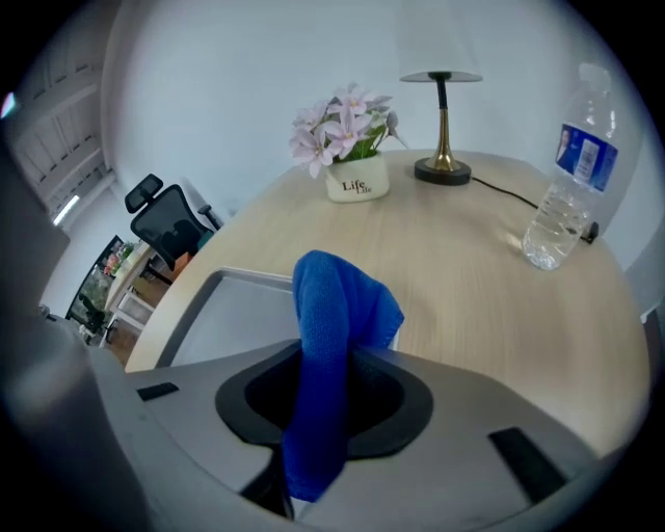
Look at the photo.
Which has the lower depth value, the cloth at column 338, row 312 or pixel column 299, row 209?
The nearer one is the cloth at column 338, row 312.

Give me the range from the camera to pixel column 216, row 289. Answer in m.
Pixel column 216, row 289 sits about 0.209 m away.

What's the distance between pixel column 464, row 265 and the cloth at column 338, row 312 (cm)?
That's roughly 15.9 cm.

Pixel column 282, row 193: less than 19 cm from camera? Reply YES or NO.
NO

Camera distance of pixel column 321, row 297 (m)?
Close to 0.101 m.

